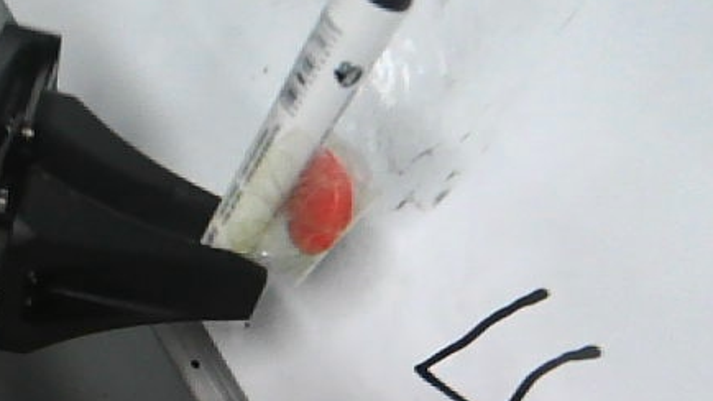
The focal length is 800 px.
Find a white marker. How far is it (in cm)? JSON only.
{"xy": [362, 15], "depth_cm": 17.4}
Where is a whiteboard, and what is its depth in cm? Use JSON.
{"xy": [620, 109], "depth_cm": 22.0}
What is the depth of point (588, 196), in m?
0.224
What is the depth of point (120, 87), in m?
0.347
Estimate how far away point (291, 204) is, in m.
0.223
